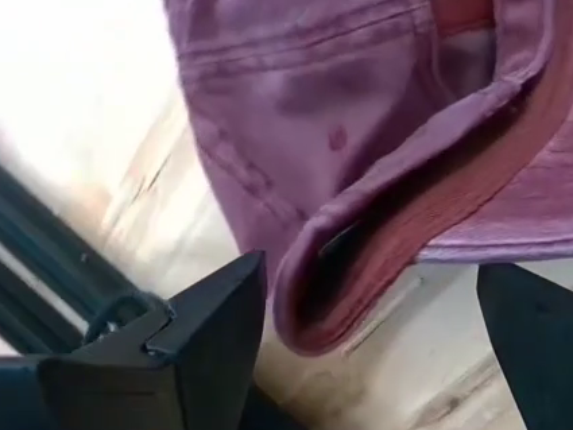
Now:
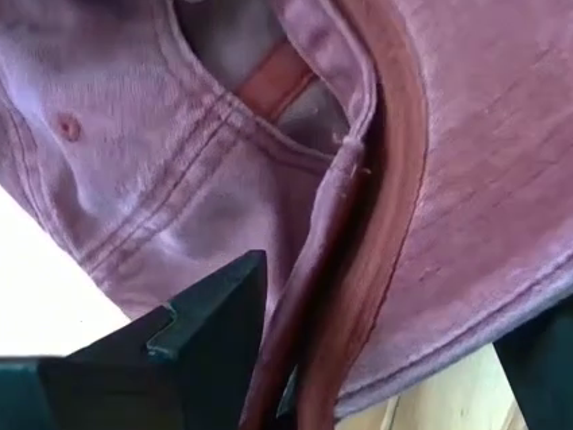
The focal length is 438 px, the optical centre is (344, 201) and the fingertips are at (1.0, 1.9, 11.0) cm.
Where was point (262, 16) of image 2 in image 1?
out of view
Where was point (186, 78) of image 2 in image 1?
out of view
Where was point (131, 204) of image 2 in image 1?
[275, 30]
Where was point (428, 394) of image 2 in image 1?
[413, 325]
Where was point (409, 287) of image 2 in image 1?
[515, 199]
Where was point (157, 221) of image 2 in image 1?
[281, 59]
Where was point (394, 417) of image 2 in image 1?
[370, 334]
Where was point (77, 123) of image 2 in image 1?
out of view
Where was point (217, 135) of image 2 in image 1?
[399, 17]
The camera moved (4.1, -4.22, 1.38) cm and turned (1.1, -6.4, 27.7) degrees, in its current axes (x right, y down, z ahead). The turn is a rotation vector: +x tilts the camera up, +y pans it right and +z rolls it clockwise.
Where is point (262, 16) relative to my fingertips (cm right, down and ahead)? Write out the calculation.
In image 1: out of view, so can't triangulate
Depth by eye ≈ 12.6 cm
Right of the camera = (x - centre x) × depth / focal length = (262 - 344) × 12.6 / 438 = -2.4 cm
Down from the camera = (y - centre y) × depth / focal length = (16 - 201) × 12.6 / 438 = -5.3 cm
From the fingertips = (right, down, depth) - fingertips = (-2.4, -5.3, 12.6) - (1.0, 1.9, 11.0) = (-3.4, -7.2, 1.6) cm
Is that point where the fingertips would close? no
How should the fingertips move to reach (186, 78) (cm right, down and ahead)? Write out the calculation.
In image 1: out of view, so can't triangulate
Depth by eye ≈ 13.4 cm
Right of the camera = (x - centre x) × depth / focal length = (186 - 344) × 13.4 / 438 = -4.8 cm
Down from the camera = (y - centre y) × depth / focal length = (78 - 201) × 13.4 / 438 = -3.8 cm
From the fingertips = (right, down, depth) - fingertips = (-4.8, -3.8, 13.4) - (1.0, 1.9, 11.0) = (-5.8, -5.7, 2.4) cm
Is that point where the fingertips would close? no
